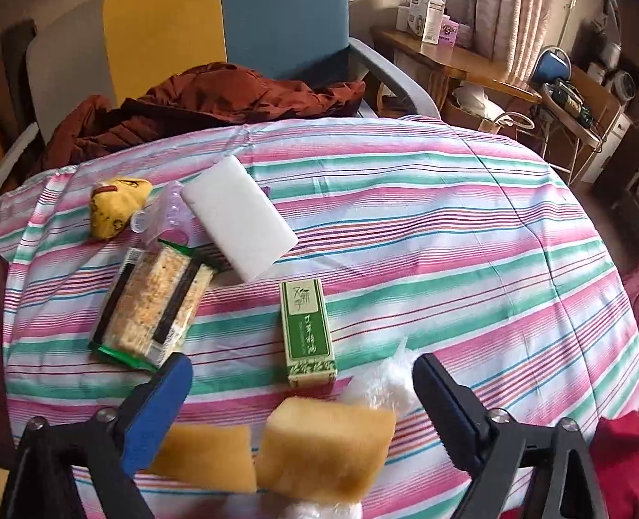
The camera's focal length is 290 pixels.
Prompt: Give the depth of the white foam block relative to the camera. Use mm. Just the number. (Use "NOT_FOUND" if it's out of view.)
Response: 221

Prompt: Give a pixel on the yellow pouch, and its distance along the optical axis in mm. (Use "NOT_FOUND" if it's out of view.)
Response: 118,207, 225 millimeters

Prompt: How far into the scene is the green box, counting from the camera? Use mm. Just the number. (Use "NOT_FOUND" if it's out of view.)
Response: 181

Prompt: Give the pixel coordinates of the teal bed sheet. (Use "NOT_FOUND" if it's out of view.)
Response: NOT_FOUND

